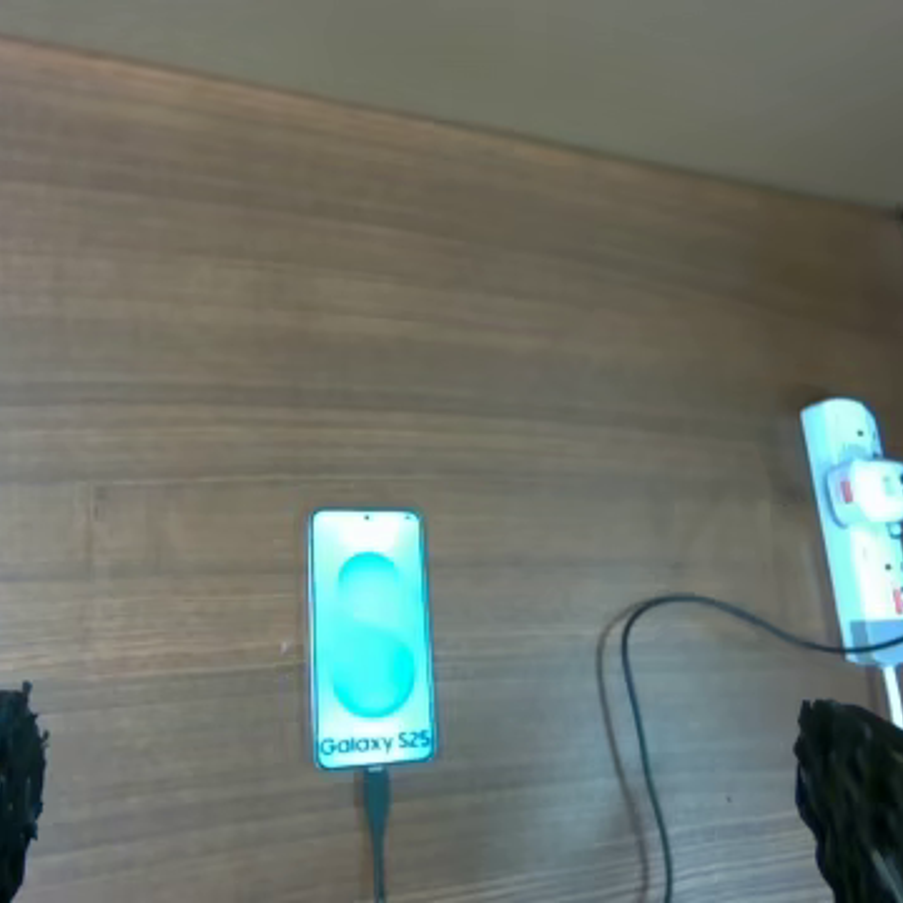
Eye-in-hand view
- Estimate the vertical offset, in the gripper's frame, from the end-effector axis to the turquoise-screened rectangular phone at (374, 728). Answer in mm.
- down 270 mm
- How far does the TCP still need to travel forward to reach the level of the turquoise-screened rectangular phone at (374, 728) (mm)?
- 272 mm
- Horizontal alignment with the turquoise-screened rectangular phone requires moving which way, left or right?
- left
